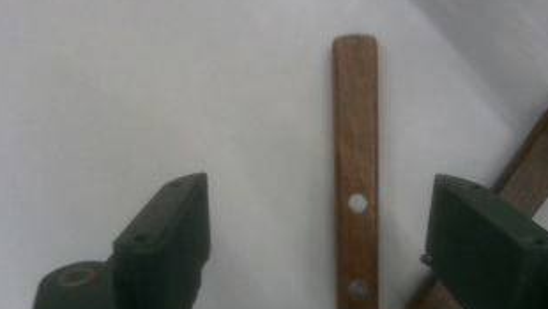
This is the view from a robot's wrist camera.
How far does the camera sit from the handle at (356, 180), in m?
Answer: 0.128 m
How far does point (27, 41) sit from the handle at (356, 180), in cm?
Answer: 15.0 cm
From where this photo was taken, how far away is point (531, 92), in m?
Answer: 0.136 m
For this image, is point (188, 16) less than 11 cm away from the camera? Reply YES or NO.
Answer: NO
